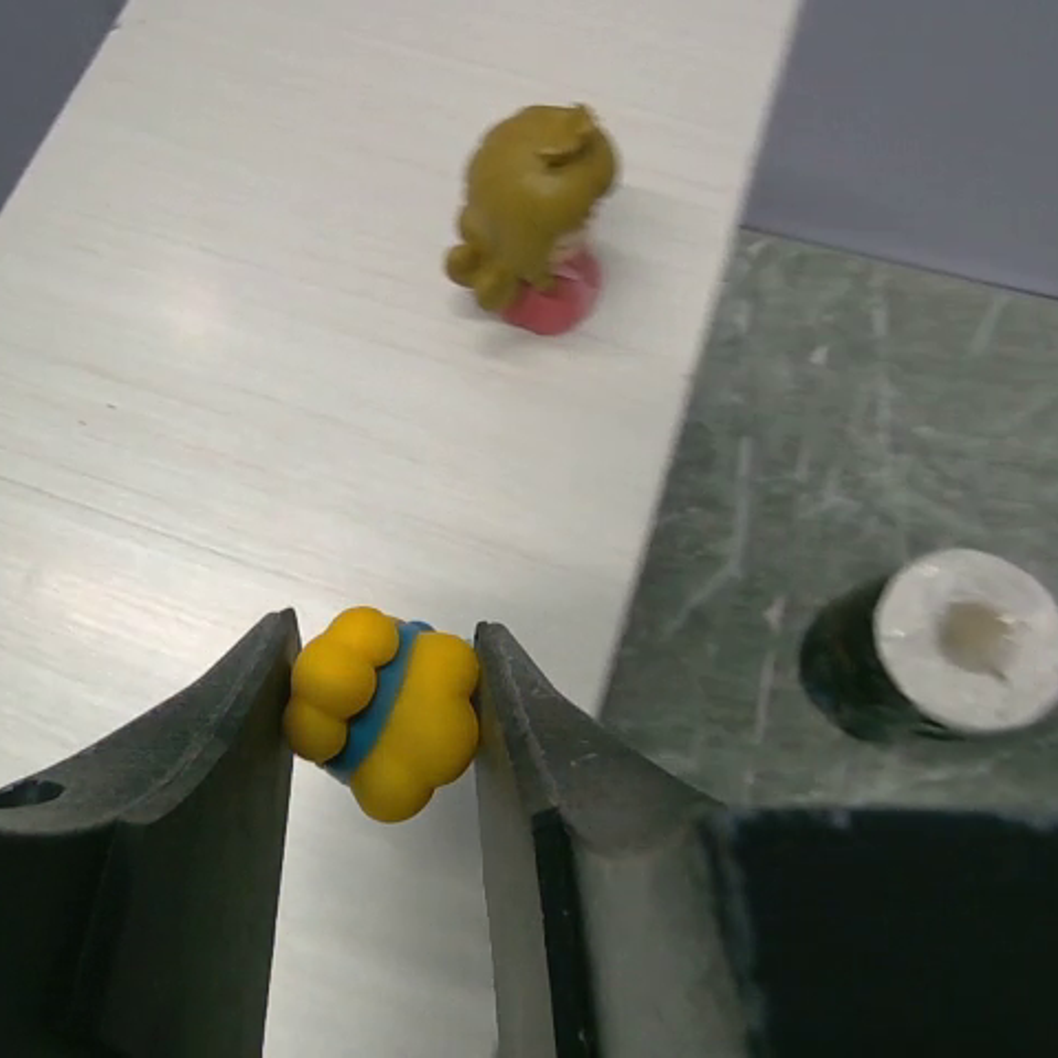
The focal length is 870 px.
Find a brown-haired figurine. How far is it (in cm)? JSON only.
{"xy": [541, 175], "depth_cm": 18.6}
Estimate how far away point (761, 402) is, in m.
0.607
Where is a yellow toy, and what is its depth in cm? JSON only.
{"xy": [382, 715], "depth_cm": 12.5}
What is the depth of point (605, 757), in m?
0.086
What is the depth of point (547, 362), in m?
0.228
